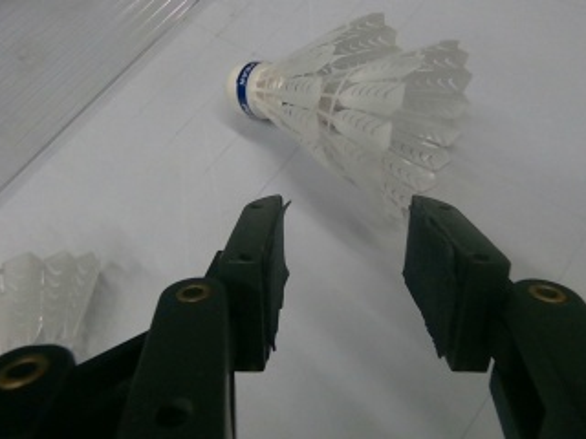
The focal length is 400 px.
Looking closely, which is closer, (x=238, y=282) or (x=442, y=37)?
(x=238, y=282)

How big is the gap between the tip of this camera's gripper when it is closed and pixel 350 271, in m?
0.051

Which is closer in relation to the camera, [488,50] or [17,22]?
[488,50]

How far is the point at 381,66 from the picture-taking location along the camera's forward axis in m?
0.127

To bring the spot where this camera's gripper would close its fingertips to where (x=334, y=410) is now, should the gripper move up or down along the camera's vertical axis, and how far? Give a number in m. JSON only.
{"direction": "down", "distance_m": 0.062}

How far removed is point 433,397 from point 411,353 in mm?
16

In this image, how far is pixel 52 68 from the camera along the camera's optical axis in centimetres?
25.1

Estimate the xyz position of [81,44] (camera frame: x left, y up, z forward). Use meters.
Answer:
(0.132, 0.109, 0.254)

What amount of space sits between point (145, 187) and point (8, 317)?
3.25 inches

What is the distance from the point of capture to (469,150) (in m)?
0.168

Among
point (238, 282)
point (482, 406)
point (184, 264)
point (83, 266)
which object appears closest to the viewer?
point (238, 282)

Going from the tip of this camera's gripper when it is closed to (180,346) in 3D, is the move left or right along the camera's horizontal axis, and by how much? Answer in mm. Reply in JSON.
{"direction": "left", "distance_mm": 32}

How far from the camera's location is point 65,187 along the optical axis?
0.696ft

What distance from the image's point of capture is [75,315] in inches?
6.16

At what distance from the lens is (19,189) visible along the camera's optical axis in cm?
21.9

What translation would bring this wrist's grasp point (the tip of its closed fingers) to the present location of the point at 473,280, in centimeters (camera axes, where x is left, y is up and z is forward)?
(-1.8, -0.5, -4.0)

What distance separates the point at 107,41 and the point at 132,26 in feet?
0.059

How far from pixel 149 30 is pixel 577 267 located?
25.6 cm

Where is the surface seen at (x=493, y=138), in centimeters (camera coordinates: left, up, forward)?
(-8.7, 3.5, 16.8)

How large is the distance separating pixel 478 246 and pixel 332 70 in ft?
0.282

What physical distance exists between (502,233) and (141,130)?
0.182 meters

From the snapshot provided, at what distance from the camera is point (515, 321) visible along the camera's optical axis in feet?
0.210

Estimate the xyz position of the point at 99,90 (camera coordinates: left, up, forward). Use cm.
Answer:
(11.1, 7.5, 23.5)

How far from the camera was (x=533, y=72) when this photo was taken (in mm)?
176

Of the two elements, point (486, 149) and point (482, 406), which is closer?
point (482, 406)

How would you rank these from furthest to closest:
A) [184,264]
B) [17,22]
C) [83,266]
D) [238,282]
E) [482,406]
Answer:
[17,22], [184,264], [83,266], [482,406], [238,282]

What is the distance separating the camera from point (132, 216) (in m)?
0.194
